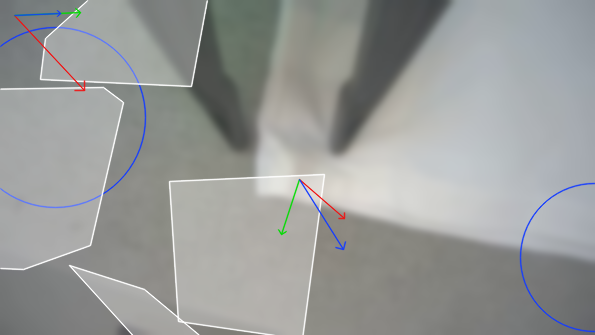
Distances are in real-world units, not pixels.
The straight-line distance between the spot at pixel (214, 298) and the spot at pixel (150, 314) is 50 centimeters.
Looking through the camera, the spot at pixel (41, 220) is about 12 centimeters away.
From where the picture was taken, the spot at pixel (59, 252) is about 13 centimeters away.
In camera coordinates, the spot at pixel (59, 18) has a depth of 10 centimeters.
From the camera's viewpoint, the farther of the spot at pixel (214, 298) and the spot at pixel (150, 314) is the spot at pixel (150, 314).
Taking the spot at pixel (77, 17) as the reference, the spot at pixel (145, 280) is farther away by 3 centimeters.
